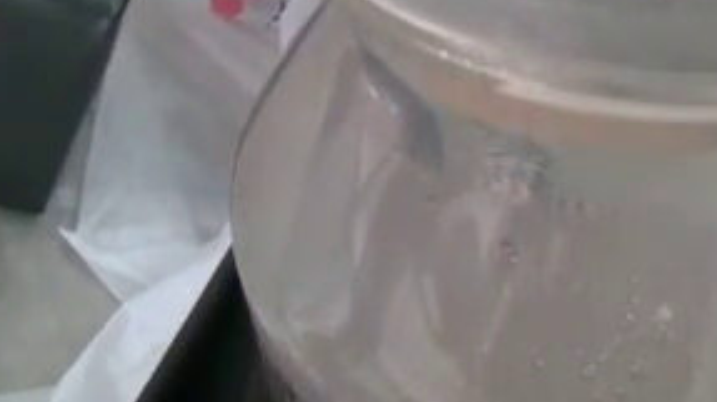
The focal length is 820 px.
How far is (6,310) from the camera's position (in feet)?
0.948

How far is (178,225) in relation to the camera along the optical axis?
1.058ft

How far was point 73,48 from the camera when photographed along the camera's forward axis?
0.858 ft

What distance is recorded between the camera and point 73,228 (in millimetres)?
314

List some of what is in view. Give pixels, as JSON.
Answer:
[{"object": "bottle", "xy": [598, 283]}]

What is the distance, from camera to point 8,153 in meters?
0.292
